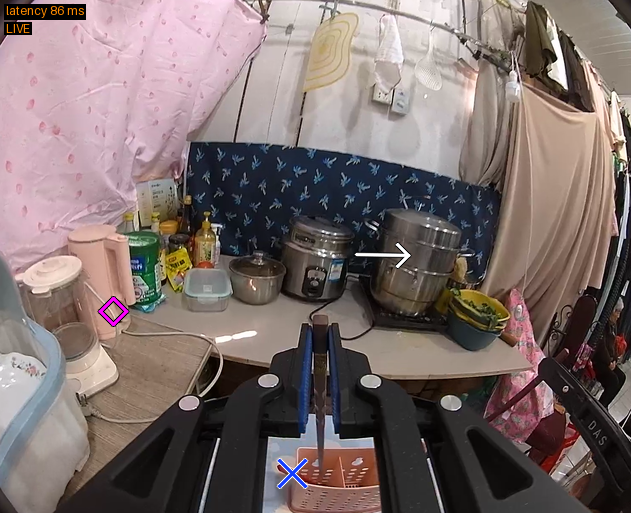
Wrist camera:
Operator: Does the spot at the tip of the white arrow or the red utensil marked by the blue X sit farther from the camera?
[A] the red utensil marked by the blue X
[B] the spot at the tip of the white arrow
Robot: B
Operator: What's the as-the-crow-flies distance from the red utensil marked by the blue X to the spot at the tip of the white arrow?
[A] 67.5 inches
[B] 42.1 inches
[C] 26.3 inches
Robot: C
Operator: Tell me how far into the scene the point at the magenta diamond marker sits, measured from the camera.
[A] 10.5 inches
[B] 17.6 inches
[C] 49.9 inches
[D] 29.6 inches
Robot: B
